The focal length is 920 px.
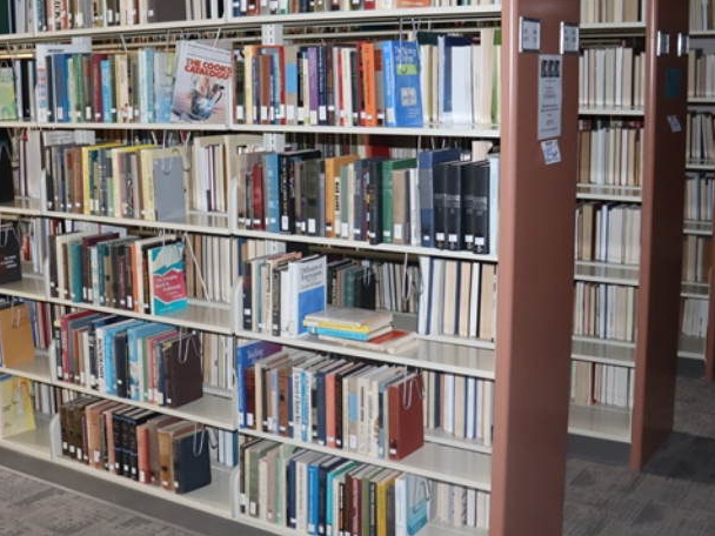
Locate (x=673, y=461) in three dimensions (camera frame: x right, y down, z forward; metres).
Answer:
(1.47, 0.90, 4.43)

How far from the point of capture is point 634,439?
4.29 meters

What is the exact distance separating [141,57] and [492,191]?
5.34 feet

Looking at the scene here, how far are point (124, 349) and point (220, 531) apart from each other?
0.84 m

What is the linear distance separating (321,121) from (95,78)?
3.88 ft

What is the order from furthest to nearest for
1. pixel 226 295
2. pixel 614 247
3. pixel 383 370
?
pixel 614 247 → pixel 226 295 → pixel 383 370

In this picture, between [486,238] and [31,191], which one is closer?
[486,238]

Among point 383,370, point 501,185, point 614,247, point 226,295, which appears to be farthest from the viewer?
point 614,247

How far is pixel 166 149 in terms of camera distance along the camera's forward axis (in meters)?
3.76

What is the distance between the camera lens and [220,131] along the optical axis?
13.6 ft

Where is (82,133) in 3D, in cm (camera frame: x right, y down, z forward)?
(-129, -63, 421)

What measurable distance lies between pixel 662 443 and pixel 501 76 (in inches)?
101

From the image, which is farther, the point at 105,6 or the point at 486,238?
the point at 105,6

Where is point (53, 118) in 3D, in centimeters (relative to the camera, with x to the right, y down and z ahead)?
(-137, -67, 403)

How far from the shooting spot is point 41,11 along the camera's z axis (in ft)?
13.1

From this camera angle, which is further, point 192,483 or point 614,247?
point 614,247

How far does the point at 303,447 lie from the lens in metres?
3.41

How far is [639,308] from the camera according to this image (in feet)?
13.6

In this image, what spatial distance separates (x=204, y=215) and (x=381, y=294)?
937mm

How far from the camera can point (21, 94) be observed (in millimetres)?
4157

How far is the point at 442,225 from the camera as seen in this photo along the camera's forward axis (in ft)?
10.0

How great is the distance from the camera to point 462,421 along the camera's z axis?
333cm

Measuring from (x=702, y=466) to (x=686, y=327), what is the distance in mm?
1576
